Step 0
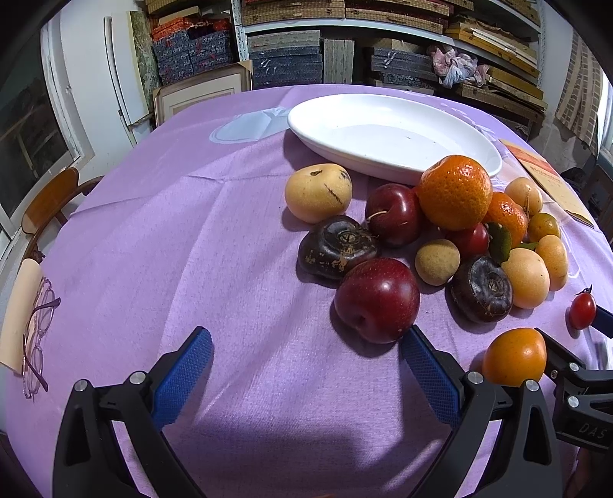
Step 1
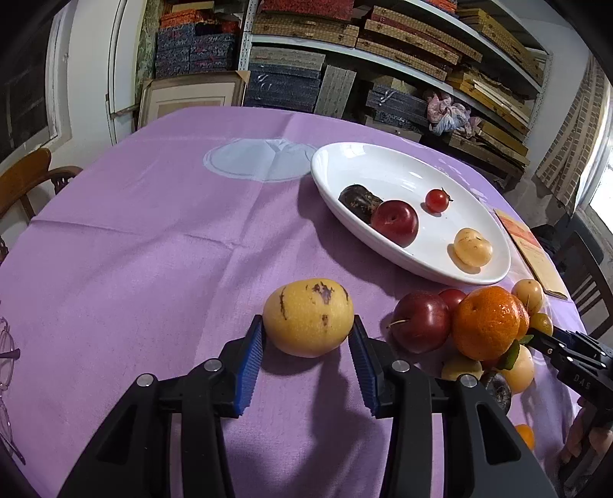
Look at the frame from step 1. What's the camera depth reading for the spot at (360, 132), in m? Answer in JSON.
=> {"result_m": 0.494}
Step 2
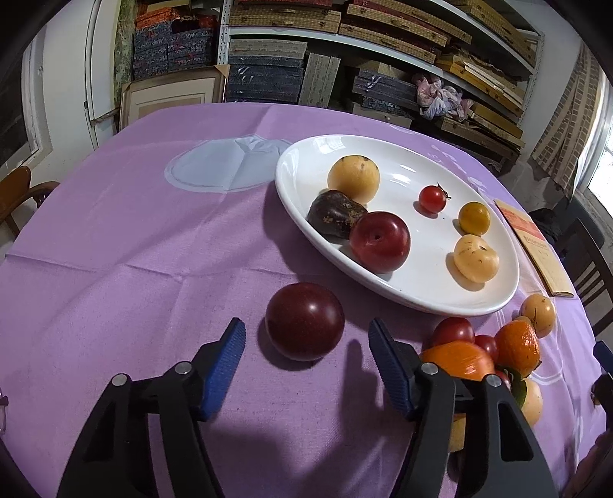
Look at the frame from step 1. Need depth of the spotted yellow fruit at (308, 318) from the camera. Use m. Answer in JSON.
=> {"result_m": 0.101}
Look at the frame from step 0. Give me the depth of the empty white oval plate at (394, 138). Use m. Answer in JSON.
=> {"result_m": 0.248}
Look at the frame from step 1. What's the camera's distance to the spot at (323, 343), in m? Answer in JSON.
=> {"result_m": 0.102}
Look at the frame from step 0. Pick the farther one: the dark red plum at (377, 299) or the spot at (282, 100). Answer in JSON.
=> {"result": "spot at (282, 100)"}
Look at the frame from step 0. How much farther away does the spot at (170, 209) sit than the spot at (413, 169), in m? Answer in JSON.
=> {"result_m": 0.048}
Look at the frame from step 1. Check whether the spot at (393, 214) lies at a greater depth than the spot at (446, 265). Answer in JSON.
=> {"result": false}
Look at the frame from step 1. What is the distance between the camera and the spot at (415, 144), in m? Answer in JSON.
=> {"result_m": 0.559}
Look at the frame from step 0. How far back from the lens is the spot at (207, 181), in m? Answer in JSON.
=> {"result_m": 0.219}
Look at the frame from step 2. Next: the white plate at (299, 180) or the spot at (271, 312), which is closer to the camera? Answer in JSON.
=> {"result": "spot at (271, 312)"}
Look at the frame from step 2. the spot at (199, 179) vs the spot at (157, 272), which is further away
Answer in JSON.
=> {"result": "spot at (199, 179)"}
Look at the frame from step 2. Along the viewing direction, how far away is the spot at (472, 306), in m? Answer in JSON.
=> {"result_m": 0.137}
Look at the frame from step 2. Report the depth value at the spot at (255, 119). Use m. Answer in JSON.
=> {"result_m": 0.374}
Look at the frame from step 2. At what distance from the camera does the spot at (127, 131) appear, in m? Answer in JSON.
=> {"result_m": 0.326}
